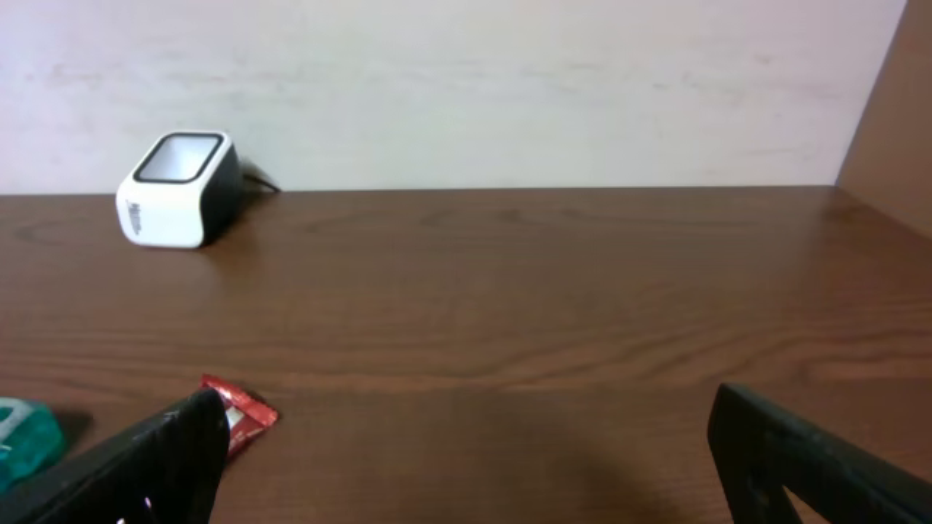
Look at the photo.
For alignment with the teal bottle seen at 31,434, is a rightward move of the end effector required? No.
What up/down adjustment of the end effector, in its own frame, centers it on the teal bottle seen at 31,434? Down by 0.119 metres.
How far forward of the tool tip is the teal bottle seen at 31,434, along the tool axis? Roughly 0.117 metres.
